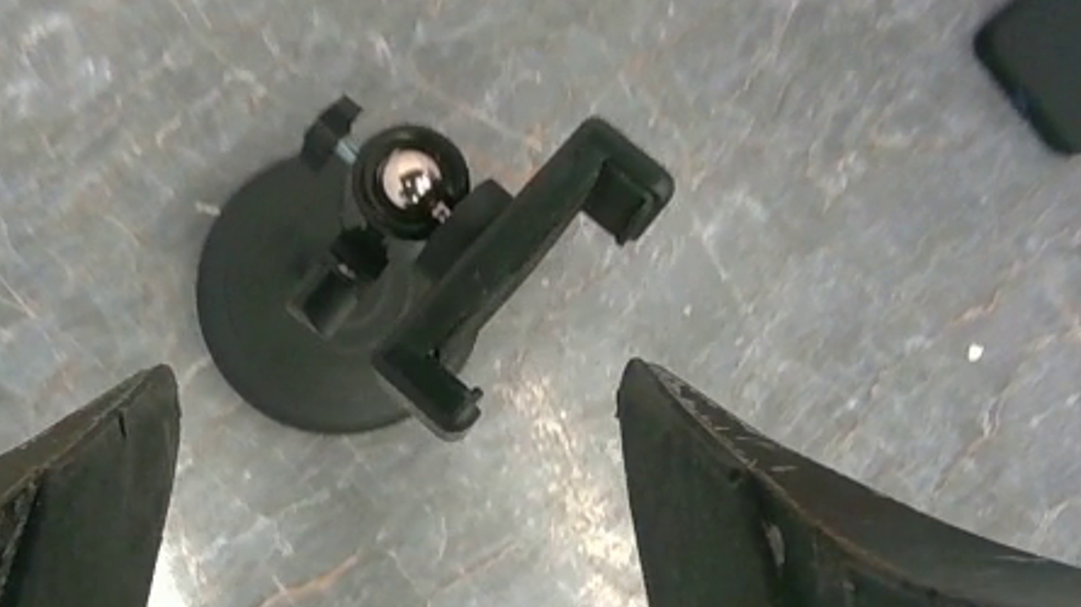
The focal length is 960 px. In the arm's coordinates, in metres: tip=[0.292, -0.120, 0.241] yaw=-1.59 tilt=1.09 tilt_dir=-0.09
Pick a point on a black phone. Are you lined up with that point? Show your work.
Black phone: pixel (1079, 47)
Going straight down, the gripper lands at: (331, 434)
Error right in the picture ≈ 0.347 m
Error up in the picture ≈ 0.177 m
Picture right, in the arm's axes = (cos(yaw), sin(yaw)) = (cos(-1.59), sin(-1.59)) = (-0.019, -1.000)
Picture up, in the arm's axes = (-sin(yaw), cos(yaw)) = (1.000, -0.019)
Move = error right · picture right + error up · picture up = 0.347 · (-0.019, -1.000) + 0.177 · (1.000, -0.019) = (0.170, -0.350) m
New position = tip + move = (0.292, -0.120) + (0.170, -0.350) = (0.462, -0.470) m
Length of the move = √(0.170² + (-0.350)²) = 0.389 m
Lined up (within 0.02 m)? 0.389 ≥ 0.02, so no
